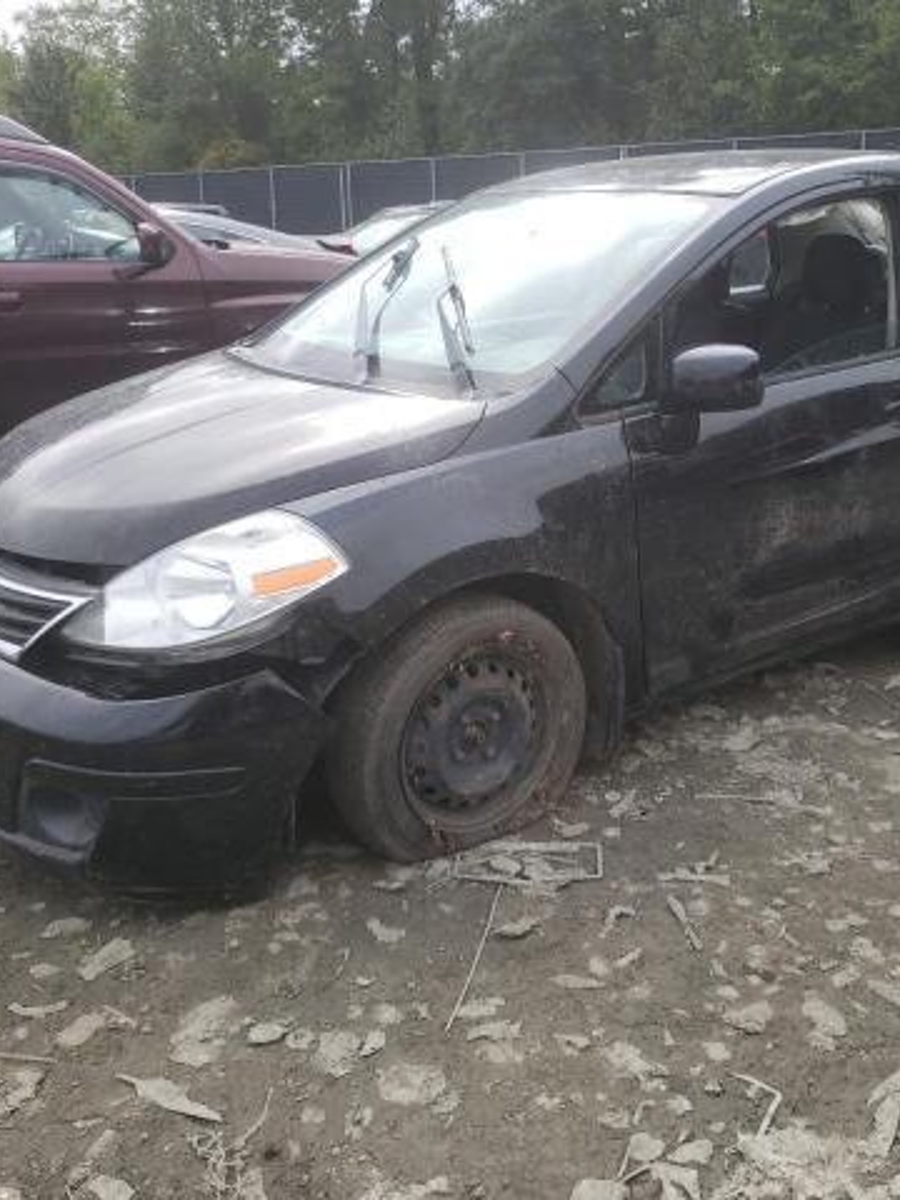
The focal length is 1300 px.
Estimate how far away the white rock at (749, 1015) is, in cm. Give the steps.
Edges: (726, 1022), (773, 1009)
Real span ≈ 10.1 cm
Span in the image = √((773 − 726)² + (1022 − 1009)²) = 49 px
Distance = focal length × real span / span in the image = 1300 × 10.1 / 49 = 268.0 cm
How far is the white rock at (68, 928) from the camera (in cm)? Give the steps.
Edges: (40, 934), (90, 924)
Real span ≈ 11.4 cm
Span in the image = √((90 − 40)² + (934 − 924)²) = 51 px
Distance = focal length × real span / span in the image = 1300 × 11.4 / 51 = 290.6 cm
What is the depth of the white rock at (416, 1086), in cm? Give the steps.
Edges: (376, 1084), (446, 1084)
Real span ≈ 13.3 cm
Span in the image = 446 − 376 = 70 px
Distance = focal length × real span / span in the image = 1300 × 13.3 / 70 = 247.0 cm
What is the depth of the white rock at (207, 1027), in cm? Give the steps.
Edges: (228, 995), (181, 1064)
Real span ≈ 16.6 cm
Span in the image = √((228 − 181)² + (1064 − 995)²) = 83 px
Distance = focal length × real span / span in the image = 1300 × 16.6 / 83 = 260.0 cm
